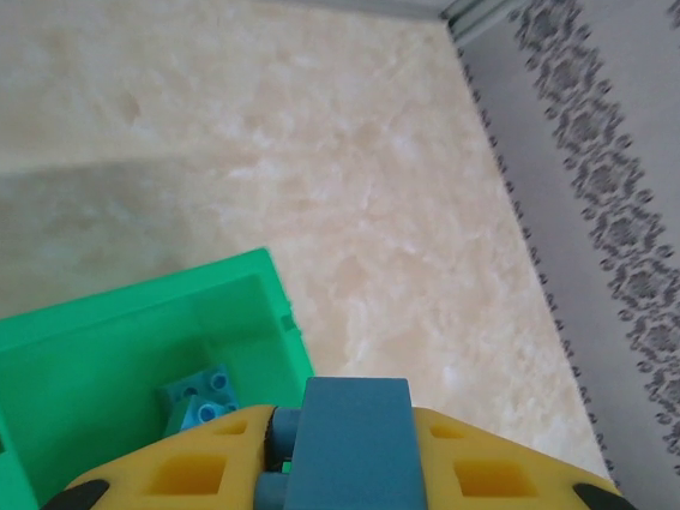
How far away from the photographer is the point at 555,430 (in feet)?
1.498

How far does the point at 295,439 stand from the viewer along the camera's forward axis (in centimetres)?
7.6

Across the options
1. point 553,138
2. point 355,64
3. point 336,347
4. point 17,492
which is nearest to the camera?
point 17,492

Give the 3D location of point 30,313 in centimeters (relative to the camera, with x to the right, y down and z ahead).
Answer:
(-10.0, 1.9, 15.0)

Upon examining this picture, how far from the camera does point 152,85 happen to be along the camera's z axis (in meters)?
0.282

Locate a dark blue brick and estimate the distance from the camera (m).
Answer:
[350, 460], 0.071 m

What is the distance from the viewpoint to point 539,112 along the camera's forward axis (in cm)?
53.5

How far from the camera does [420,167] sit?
1.395ft

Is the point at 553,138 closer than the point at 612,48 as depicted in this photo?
No

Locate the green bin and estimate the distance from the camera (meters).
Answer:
[106,365], 0.227 meters

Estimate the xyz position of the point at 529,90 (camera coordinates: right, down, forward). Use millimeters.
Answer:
(216, -187, 538)

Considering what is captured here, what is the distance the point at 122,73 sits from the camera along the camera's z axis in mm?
272

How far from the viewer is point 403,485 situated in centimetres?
6.6

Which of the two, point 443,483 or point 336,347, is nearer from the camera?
point 443,483

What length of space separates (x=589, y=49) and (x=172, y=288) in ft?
1.624

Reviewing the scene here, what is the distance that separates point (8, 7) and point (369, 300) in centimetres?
27.4

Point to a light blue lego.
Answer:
(199, 400)

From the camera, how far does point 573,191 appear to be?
52.6 centimetres

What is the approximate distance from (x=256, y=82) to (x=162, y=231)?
5.28 inches

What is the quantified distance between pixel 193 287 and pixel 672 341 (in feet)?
1.668
